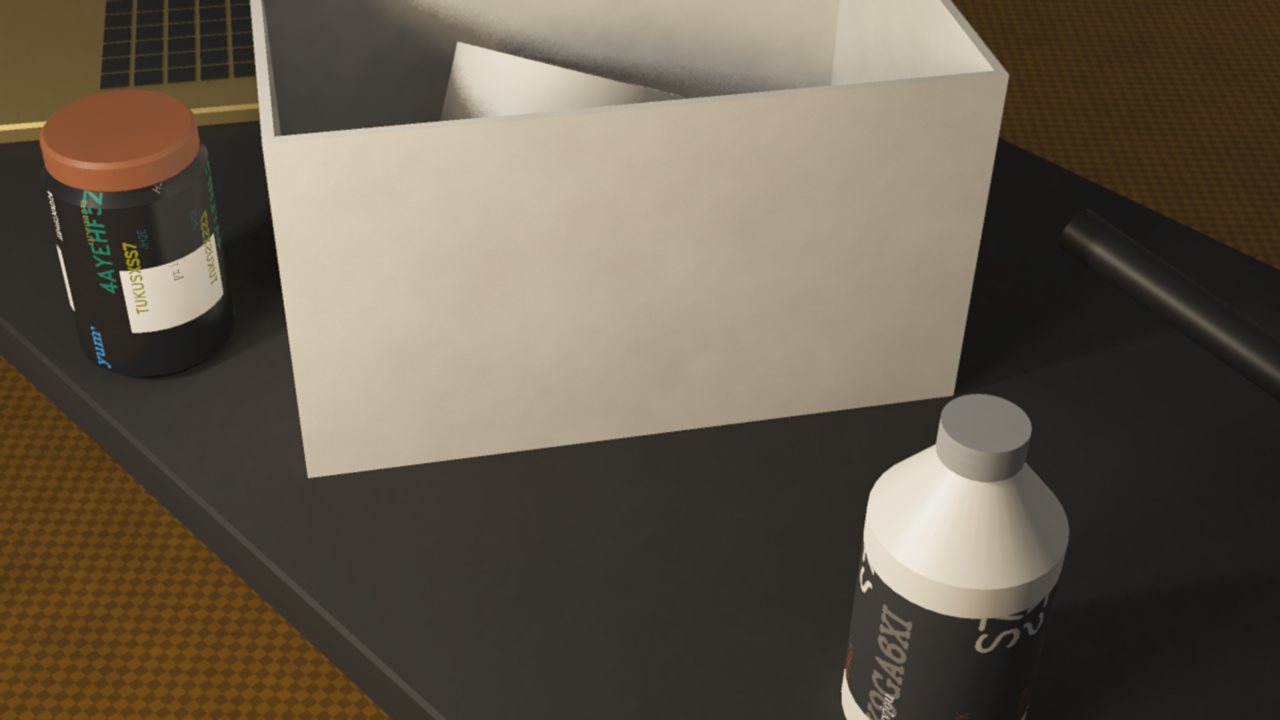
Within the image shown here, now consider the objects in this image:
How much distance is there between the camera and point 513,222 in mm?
688

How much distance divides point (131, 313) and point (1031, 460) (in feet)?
1.348

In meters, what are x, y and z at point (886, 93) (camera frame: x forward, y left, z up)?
(0.688, -0.100, 0.108)

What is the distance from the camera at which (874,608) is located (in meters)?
0.599

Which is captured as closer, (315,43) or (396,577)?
(396,577)

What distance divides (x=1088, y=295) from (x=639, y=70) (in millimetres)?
257

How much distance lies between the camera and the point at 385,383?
724mm

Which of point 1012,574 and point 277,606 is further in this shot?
point 277,606

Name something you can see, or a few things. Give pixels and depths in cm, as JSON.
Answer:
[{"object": "jar", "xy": [137, 232], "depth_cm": 74.3}]

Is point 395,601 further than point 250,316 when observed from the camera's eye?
No

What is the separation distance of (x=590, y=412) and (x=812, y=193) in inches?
5.54

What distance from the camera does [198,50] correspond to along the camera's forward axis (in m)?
1.024

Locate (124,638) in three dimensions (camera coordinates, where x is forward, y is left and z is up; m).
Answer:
(1.528, 0.463, -0.250)

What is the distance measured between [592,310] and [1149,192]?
1.579 metres

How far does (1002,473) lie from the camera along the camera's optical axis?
0.561m

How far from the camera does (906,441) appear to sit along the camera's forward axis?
0.774 meters

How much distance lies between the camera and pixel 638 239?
706mm

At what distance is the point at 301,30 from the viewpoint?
828 millimetres
